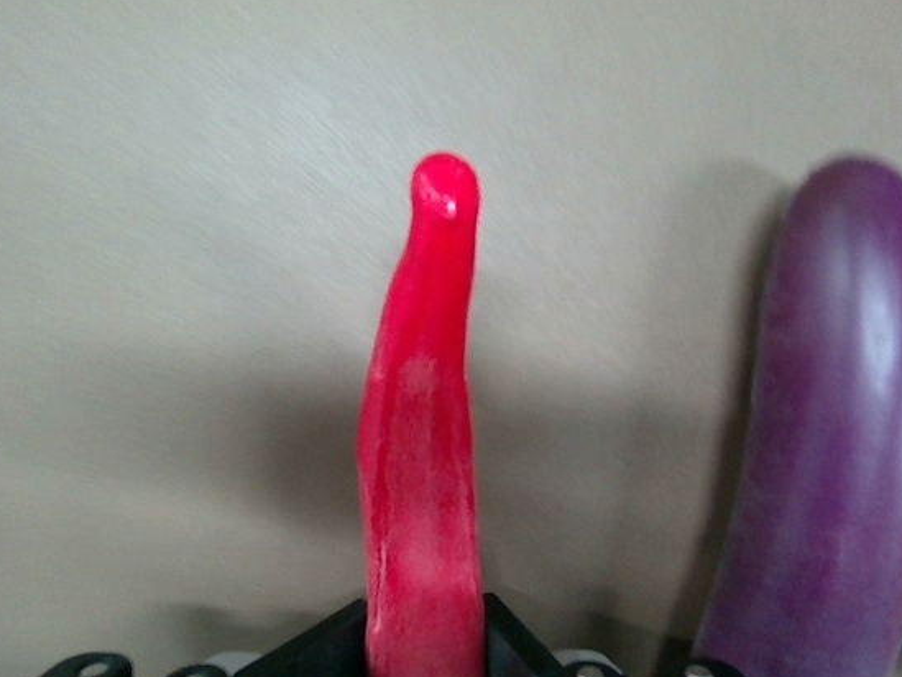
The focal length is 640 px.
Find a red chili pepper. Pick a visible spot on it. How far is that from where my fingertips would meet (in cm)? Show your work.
Where the fingertips would meet: pixel (426, 619), depth ~ 16.4 cm
Red chili pepper: pixel (421, 470), depth ~ 11.6 cm
Ahead = object depth - fingertip depth = 11.6 - 16.4 = -4.8 cm
Right of the fingertips ~ 0.2 cm
Down from the fingertips ~ -4.5 cm
Distance = sqrt(ahead**2 + right**2 + down**2) = sqrt((-4.8)**2 + 0.2**2 + (-4.5)**2) = 6.6 cm
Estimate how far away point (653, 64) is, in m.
0.14
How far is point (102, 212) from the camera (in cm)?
13.2
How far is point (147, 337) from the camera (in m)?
0.14
